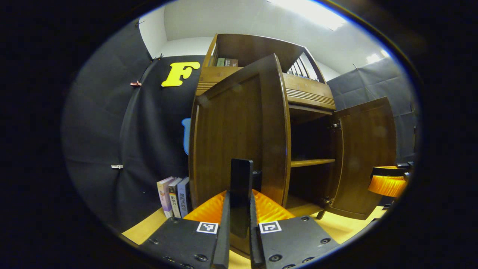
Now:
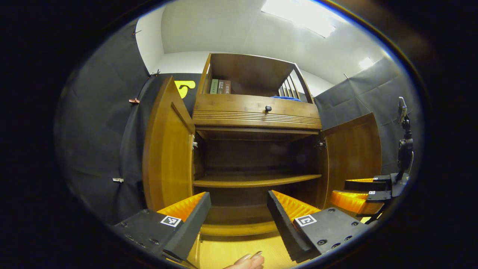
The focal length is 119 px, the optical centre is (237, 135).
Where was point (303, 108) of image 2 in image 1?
[317, 86]
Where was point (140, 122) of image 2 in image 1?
[142, 104]
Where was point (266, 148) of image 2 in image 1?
hidden
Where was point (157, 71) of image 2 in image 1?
[160, 55]
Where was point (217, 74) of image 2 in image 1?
[224, 54]
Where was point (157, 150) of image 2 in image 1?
moved
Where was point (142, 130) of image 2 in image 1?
[144, 112]
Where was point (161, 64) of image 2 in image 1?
[165, 49]
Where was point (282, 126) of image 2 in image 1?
[295, 101]
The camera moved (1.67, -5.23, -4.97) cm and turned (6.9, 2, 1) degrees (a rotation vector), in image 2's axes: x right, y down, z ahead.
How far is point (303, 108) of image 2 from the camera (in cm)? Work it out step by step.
Match in image 1: (317, 86)
Lens distortion: too large to triangulate
Depth by eye ≈ 47.7 cm
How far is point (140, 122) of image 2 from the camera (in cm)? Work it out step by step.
Match in image 1: (142, 104)
Lens distortion: too large to triangulate
Depth by eye ≈ 72.6 cm
